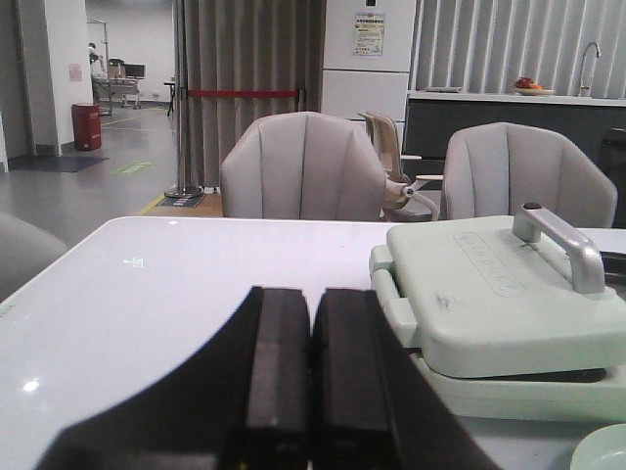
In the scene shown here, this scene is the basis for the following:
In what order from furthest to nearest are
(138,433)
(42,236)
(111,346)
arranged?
(42,236), (111,346), (138,433)

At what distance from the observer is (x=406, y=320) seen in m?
0.403

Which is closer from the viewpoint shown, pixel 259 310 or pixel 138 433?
pixel 138 433

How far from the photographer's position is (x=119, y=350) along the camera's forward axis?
0.494 m

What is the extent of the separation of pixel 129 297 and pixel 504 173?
3.865 feet

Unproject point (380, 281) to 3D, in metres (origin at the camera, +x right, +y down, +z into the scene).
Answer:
(0.068, 0.068, 0.494)

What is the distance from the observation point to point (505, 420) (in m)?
0.414

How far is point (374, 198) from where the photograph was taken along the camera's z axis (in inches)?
55.90

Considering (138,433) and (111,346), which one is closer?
(138,433)

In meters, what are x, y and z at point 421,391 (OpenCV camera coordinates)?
(0.018, 0.029, 0.081)

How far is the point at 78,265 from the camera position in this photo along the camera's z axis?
2.265 ft

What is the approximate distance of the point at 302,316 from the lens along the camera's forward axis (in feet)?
0.343

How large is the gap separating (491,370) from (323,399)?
32.3cm

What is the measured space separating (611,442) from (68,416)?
430 mm

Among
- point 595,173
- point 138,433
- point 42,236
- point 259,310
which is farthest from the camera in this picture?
point 595,173

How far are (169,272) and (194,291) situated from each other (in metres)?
0.074

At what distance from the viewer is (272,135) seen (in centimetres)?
149.6

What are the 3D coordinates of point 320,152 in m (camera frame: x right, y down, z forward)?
(0.021, -0.197, 1.507)

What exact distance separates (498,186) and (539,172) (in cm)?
12.5

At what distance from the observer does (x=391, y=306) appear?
1.412 feet

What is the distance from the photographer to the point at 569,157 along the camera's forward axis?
4.624ft
